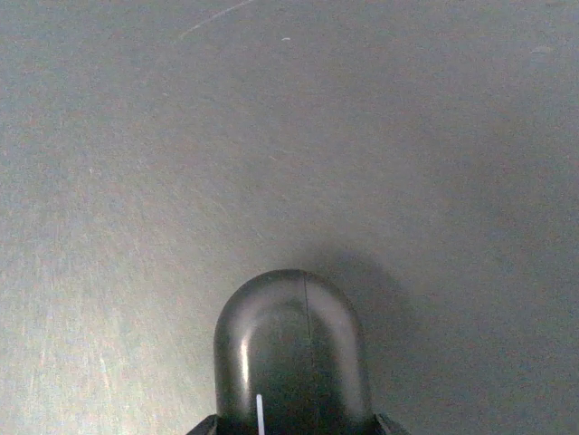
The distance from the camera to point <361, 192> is 5.5 inches.
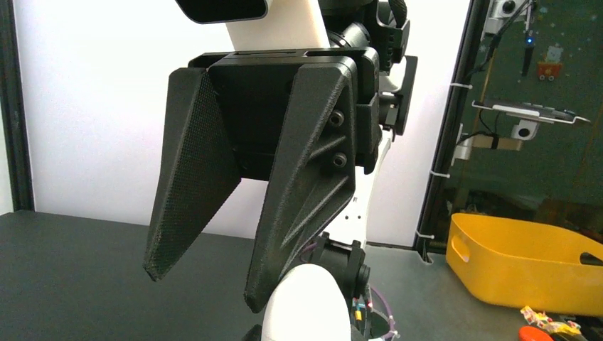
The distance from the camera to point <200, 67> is 6.1 inches.
